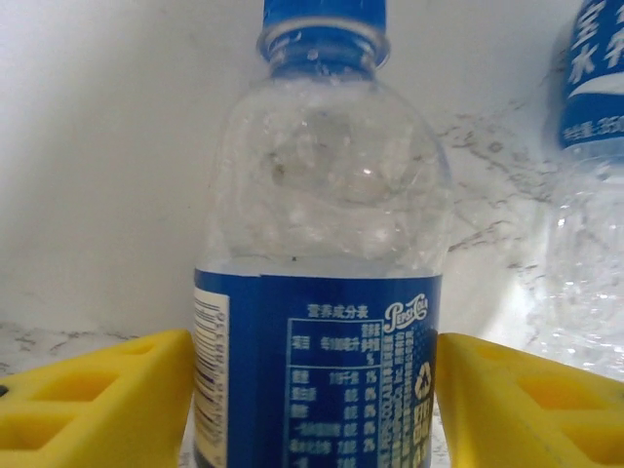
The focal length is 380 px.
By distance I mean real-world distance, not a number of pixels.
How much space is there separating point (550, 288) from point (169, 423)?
0.139m

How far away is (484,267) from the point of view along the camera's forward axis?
0.450 ft

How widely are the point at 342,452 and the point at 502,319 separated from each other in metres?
0.096

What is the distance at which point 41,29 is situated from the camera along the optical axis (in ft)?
0.328

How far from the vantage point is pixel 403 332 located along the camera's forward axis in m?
0.074

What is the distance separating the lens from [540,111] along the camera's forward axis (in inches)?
5.43

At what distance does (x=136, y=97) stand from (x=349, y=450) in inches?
4.06

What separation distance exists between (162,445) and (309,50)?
0.097 metres

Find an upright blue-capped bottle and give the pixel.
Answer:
(322, 195)

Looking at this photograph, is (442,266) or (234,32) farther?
(442,266)

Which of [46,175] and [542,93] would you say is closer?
[46,175]

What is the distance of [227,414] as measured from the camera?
0.074m

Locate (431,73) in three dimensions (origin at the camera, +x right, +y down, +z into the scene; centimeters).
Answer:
(4.0, -5.3, 12.7)

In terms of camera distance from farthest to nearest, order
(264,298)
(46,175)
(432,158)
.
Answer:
1. (432,158)
2. (46,175)
3. (264,298)

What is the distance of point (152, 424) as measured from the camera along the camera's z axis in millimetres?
73

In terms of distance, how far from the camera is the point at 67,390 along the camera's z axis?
0.070m

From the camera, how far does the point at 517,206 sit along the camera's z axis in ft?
0.454

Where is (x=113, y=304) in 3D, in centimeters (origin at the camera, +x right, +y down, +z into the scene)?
(-5.7, 2.1, 10.9)
